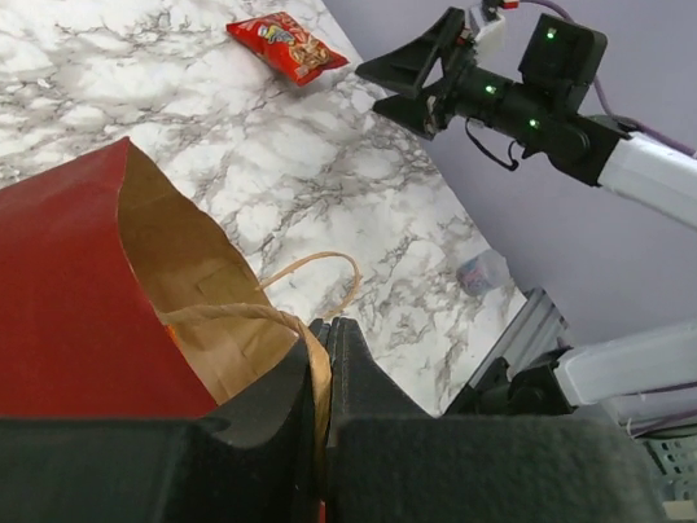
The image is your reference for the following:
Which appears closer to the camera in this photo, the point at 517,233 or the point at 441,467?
the point at 441,467

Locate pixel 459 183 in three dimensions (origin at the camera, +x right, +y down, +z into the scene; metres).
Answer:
(0.197, -0.139, 0.902)

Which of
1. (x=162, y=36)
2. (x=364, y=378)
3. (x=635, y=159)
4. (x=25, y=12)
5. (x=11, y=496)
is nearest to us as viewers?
(x=11, y=496)

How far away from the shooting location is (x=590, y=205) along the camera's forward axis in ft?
2.573

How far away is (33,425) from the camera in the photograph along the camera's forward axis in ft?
0.109

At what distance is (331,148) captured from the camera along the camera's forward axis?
72.9cm

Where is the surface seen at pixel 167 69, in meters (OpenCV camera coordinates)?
(-0.217, -0.231, 0.612)

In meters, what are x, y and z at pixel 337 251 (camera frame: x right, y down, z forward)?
(-0.014, -0.012, 0.656)

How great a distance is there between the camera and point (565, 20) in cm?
47.3

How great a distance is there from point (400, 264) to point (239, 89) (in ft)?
1.051

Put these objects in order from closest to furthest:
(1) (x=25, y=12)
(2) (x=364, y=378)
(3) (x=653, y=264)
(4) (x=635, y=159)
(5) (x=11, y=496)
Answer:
1. (5) (x=11, y=496)
2. (2) (x=364, y=378)
3. (4) (x=635, y=159)
4. (1) (x=25, y=12)
5. (3) (x=653, y=264)

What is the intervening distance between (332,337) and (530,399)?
0.543 meters

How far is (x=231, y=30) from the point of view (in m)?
0.690

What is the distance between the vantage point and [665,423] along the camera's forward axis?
0.836 meters

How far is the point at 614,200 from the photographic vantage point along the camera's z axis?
0.759 meters

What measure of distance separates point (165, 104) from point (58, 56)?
11.3 cm

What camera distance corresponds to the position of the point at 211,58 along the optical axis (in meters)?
0.662

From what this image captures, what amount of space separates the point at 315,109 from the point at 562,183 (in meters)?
0.403

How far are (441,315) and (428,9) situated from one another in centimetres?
48.8

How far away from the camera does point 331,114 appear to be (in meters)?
0.760

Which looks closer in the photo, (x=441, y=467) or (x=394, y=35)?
(x=441, y=467)

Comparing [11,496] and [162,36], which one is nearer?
[11,496]

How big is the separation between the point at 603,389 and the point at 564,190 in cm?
36.0
